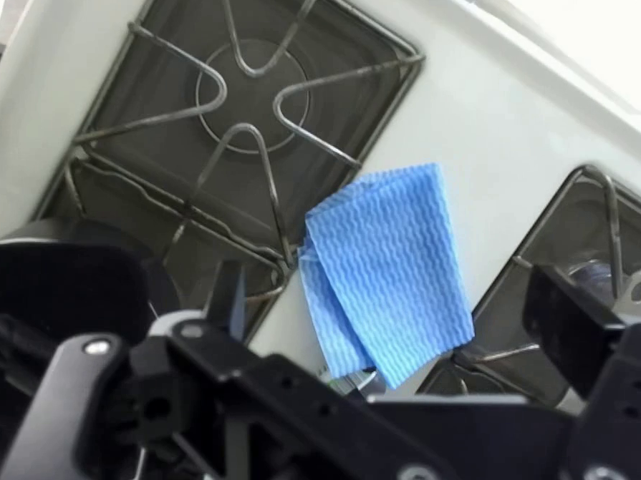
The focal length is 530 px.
distance from camera to the blue cloth?
around 474 mm
the blue cloth how wide
around 138 mm
